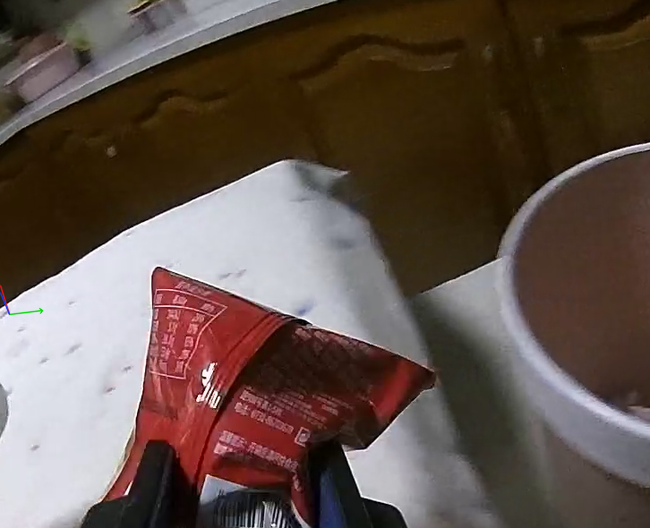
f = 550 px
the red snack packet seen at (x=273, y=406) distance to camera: 11 cm.
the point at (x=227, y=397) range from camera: 11 cm.
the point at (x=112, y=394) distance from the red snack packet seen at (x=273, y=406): 26 cm.
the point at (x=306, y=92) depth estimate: 87 cm.
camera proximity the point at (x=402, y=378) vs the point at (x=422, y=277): The point at (x=402, y=378).
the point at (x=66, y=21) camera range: 178 cm.
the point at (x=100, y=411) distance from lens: 32 cm.
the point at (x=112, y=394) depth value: 33 cm.
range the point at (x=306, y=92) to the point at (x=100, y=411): 68 cm.
